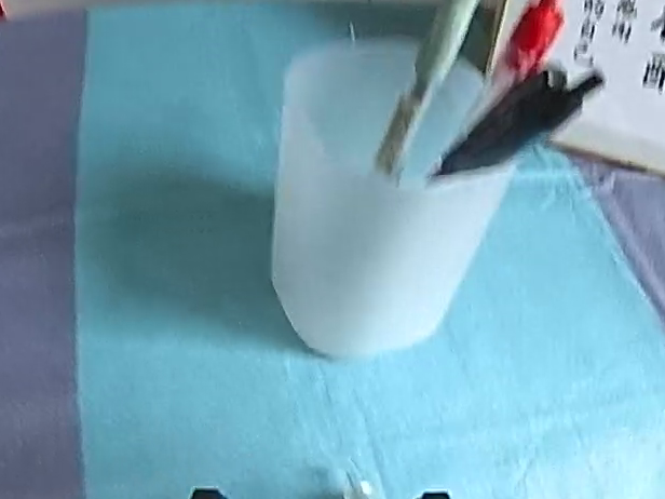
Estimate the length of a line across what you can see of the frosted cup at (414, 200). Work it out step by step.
Physical size ≈ 6.9 cm
Endpoints: (275, 193), (498, 205)
Apparent size = √((498 − 275)² + (205 − 193)²) = 223 px
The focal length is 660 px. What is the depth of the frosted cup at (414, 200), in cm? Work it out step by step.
Depth = focal length × physical size ÷ apparent size = 660 × 6.9 ÷ 223 = 20.4 cm
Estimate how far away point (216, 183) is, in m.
0.291
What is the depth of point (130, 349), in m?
0.240
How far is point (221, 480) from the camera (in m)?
0.218
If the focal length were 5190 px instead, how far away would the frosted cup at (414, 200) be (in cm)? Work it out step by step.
Depth = focal length × physical size ÷ apparent size = 5190 × 6.9 ÷ 223 = 160.6 cm
